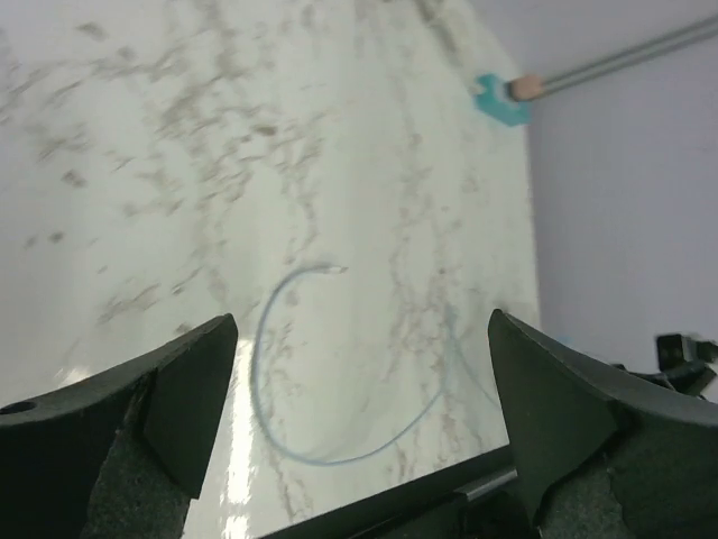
The range from the camera to the point at (47, 217) is 22 cm.
Of the point at (244, 97) and the point at (613, 35), the camera is closer to the point at (244, 97).
Going straight from the point at (47, 217) to the point at (583, 430) covers 25 cm.
In the real scene, the point at (285, 19) and the point at (344, 155) are separated by 12 cm, point to point.
When the point at (173, 258) and the point at (285, 19) are compared by distance to the camera, the closer is the point at (173, 258).
The distance from the camera to the point at (344, 155) is 39 cm.
Seen from the camera, the point at (583, 430) lies at a depth of 8 cm.
